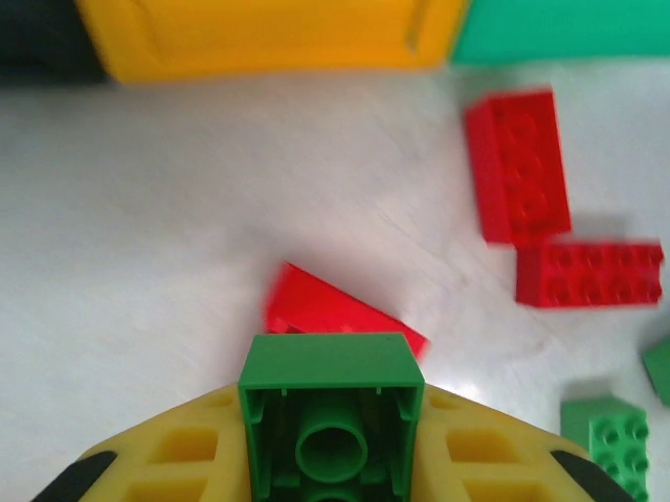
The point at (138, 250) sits 17.0 cm from the camera.
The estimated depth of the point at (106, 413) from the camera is 17.1 cm.
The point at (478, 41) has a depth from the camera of 15.0 cm.
